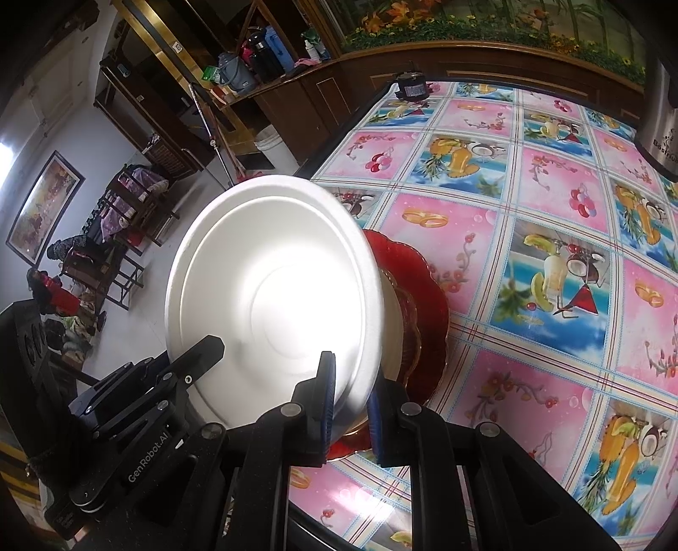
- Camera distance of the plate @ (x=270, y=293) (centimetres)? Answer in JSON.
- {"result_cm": 17.1}
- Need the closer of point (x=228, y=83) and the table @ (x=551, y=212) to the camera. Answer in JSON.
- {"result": "table @ (x=551, y=212)"}
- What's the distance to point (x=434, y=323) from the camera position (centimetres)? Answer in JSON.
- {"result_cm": 18.5}
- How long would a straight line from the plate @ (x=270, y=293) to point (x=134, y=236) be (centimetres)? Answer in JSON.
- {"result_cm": 372.5}
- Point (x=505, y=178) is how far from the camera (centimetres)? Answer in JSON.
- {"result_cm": 25.9}
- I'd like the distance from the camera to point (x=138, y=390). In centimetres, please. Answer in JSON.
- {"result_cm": 12.7}
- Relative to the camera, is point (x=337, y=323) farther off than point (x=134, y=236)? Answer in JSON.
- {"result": false}
